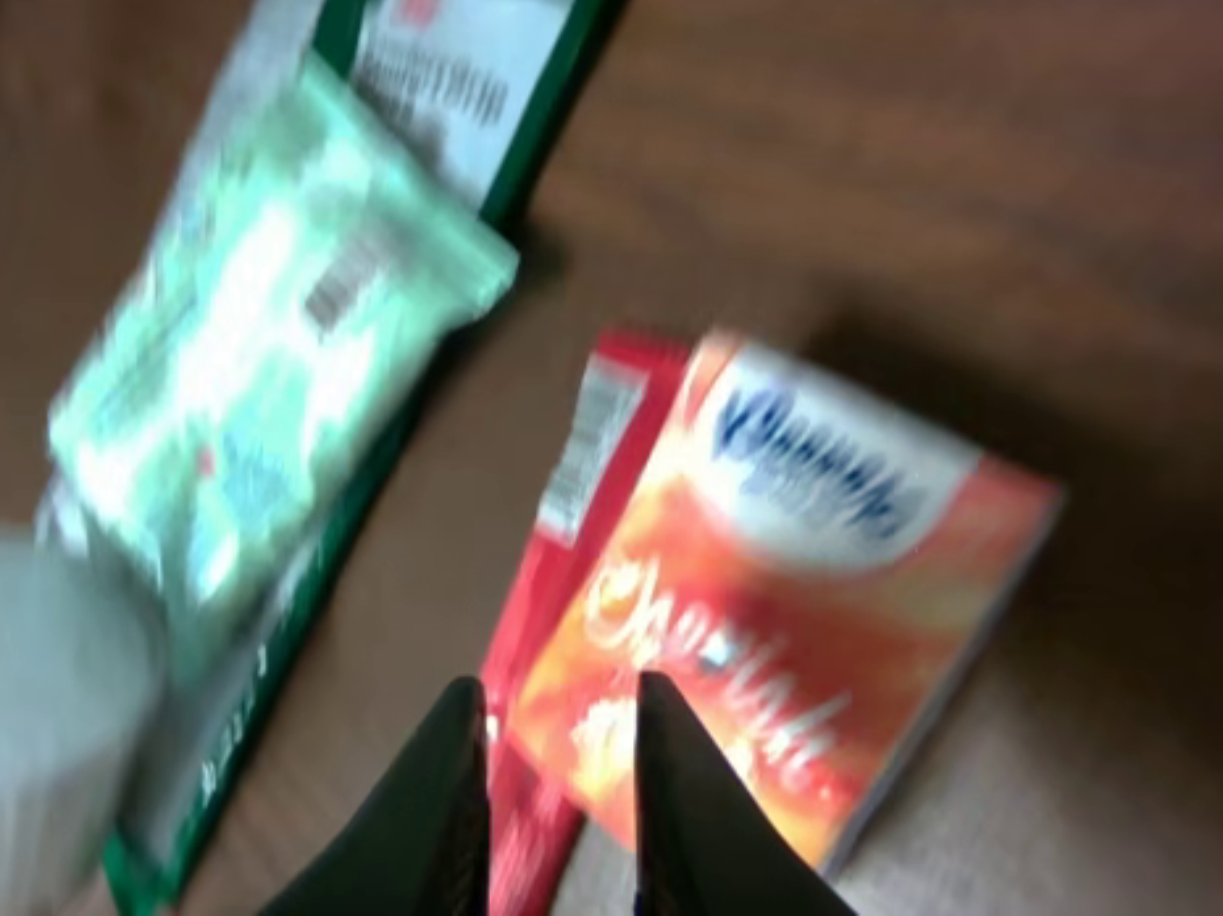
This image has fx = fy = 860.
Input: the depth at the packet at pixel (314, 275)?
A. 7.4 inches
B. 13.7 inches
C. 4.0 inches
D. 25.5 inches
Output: A. 7.4 inches
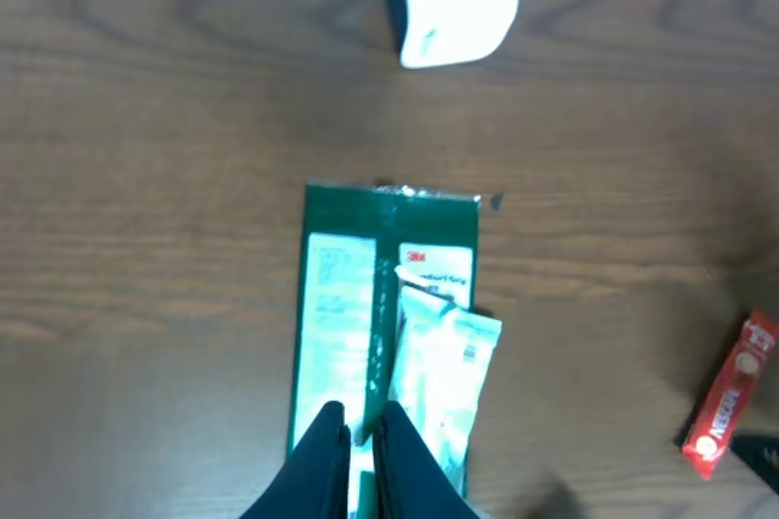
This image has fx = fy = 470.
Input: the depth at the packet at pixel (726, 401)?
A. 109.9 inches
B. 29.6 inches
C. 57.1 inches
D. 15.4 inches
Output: D. 15.4 inches
